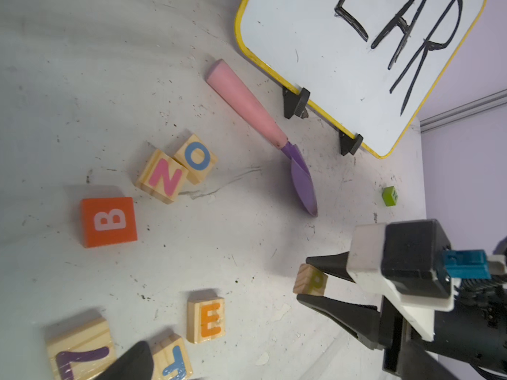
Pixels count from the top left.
> What forward advance puts the fingertips level with the pink-handled purple trowel at (249, 103) in cm?
about 21.5 centimeters
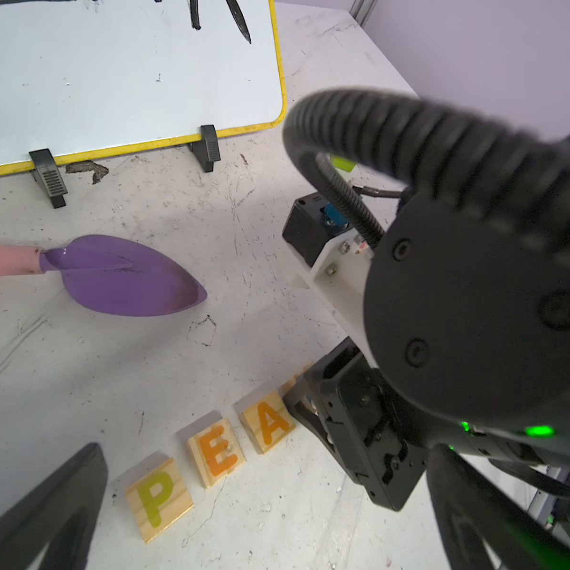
> What forward advance puts the fingertips level with the trowel at (118, 277) in cm?
about 13.6 centimeters
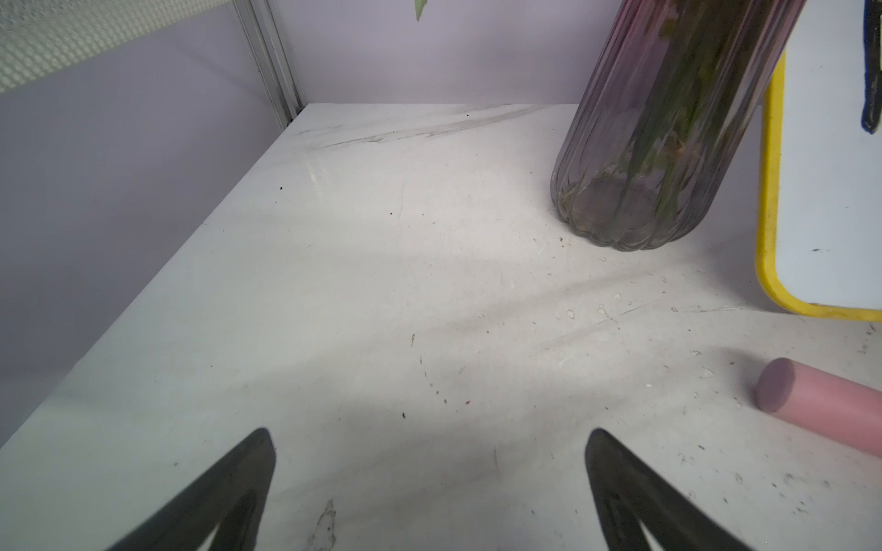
> What forward advance puts the fingertips level with the vase at (643, 191) in cm?
about 13.4 centimeters
